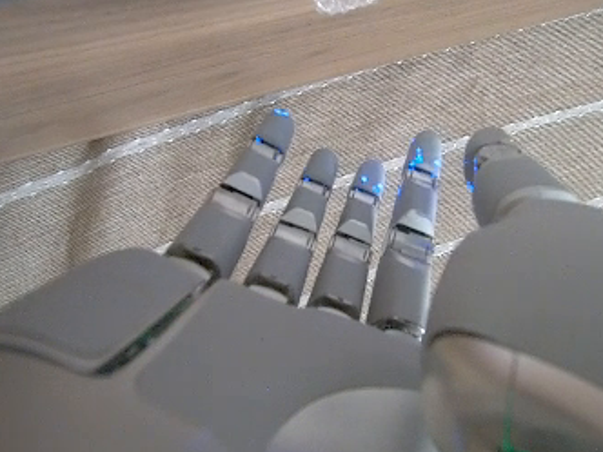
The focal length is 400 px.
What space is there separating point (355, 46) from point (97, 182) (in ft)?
0.999

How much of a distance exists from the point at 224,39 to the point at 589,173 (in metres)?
0.445

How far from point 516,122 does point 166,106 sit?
0.385m

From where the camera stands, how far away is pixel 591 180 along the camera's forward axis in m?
0.451

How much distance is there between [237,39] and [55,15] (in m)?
0.107

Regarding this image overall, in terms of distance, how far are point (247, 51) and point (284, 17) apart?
5.1cm

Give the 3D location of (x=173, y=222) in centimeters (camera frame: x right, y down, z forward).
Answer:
(-13.7, -0.4, 47.7)

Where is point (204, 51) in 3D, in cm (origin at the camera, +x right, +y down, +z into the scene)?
(-6.7, -11.5, 30.0)

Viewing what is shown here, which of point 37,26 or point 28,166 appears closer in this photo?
point 37,26

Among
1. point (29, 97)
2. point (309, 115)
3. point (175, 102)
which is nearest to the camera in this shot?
point (29, 97)

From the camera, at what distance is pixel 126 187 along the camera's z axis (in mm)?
471

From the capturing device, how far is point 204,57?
0.309 metres

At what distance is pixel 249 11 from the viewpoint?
0.844ft

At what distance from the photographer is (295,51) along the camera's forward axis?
0.337 m

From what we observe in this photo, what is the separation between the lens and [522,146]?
451 mm

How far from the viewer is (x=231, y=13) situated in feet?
0.838

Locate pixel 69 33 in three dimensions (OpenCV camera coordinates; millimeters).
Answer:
(-122, -96, 238)

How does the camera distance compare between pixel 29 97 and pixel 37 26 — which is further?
pixel 29 97

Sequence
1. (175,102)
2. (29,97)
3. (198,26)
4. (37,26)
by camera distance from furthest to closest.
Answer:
(175,102), (29,97), (198,26), (37,26)

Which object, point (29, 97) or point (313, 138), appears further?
point (313, 138)

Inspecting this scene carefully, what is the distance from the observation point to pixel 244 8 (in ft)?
0.825

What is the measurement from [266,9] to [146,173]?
265 mm

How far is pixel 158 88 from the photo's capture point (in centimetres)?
35.1
